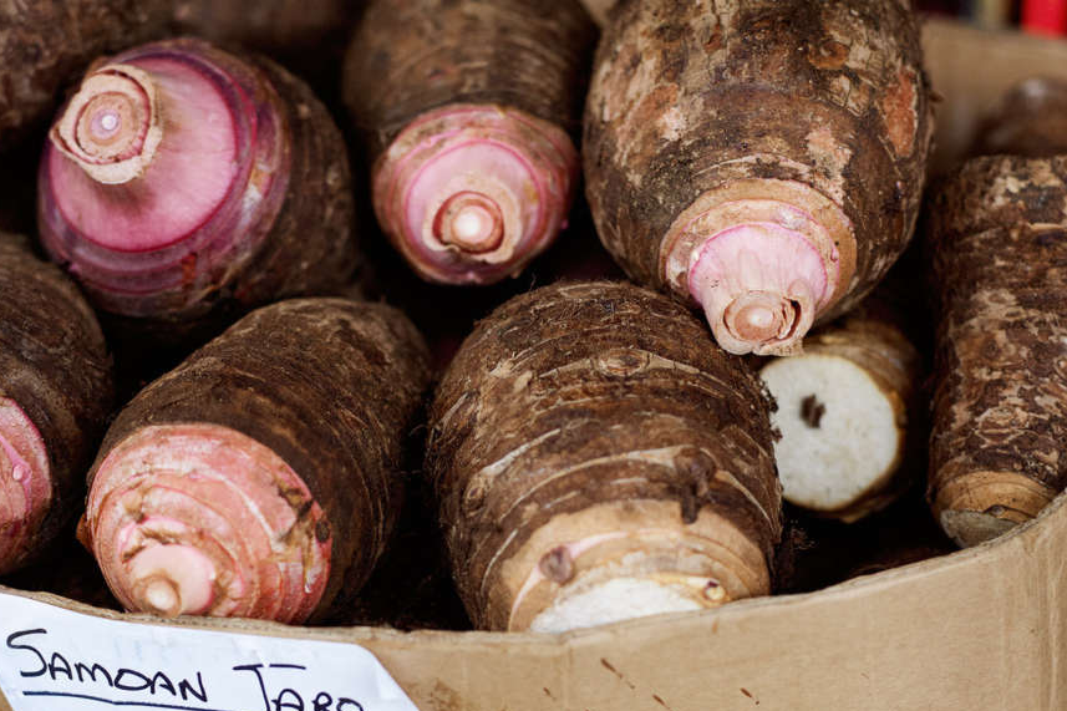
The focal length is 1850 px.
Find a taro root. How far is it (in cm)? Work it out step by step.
Position in the image: (600, 463)
Endpoints: (450, 367), (770, 570)
Span in the image = sqrt((770 - 450)^2 + (570 - 367)^2) = 379 px
True span ≈ 12.4 cm
Depth = focal length * true span / span in the image = 1850 * 12.4 / 379 = 60.5 cm
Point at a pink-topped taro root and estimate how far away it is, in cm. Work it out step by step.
Position in the image: (262, 466)
Endpoints: (117, 598), (410, 324)
Span in the image = sqrt((410 - 117)^2 + (598 - 324)^2) = 401 px
True span ≈ 13.3 cm
Depth = focal length * true span / span in the image = 1850 * 13.3 / 401 = 61.4 cm
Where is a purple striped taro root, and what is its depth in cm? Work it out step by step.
Position in the image: (194, 187)
Endpoints: (44, 162), (354, 212)
Span in the image = sqrt((354 - 44)^2 + (212 - 162)^2) = 314 px
True span ≈ 12.1 cm
Depth = focal length * true span / span in the image = 1850 * 12.1 / 314 = 71.3 cm
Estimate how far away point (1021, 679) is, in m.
0.59
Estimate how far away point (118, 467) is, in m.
0.61
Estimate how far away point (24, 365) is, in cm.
66.6
